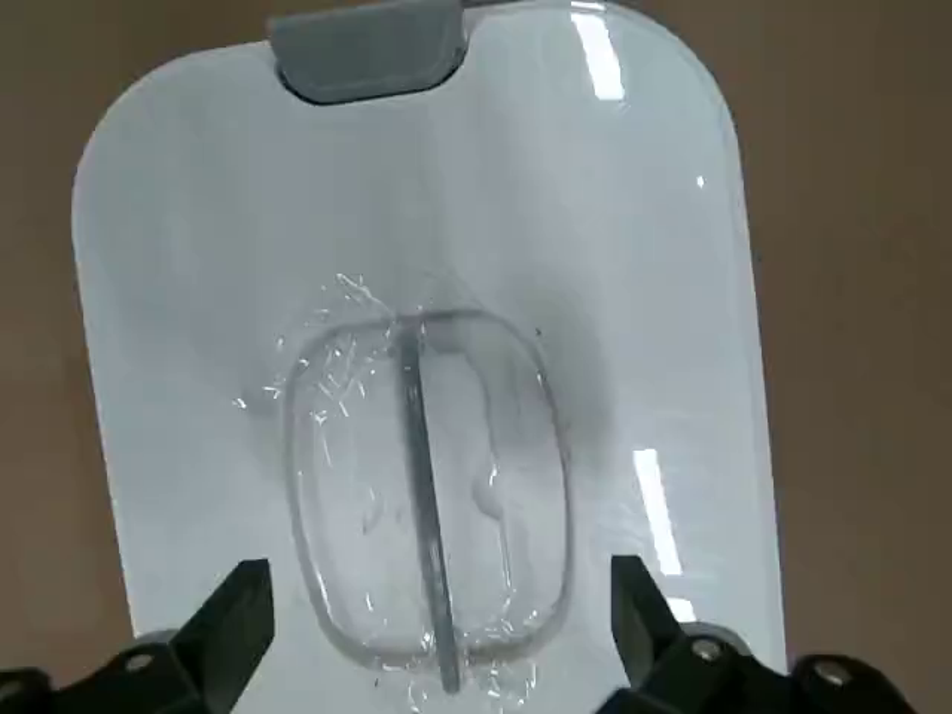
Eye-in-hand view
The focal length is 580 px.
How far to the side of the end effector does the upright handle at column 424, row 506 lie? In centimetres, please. left: 1.0
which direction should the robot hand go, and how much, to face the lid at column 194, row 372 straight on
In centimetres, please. left: 8.9 and up: 4.5
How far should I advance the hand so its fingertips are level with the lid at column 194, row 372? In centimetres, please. 4.6
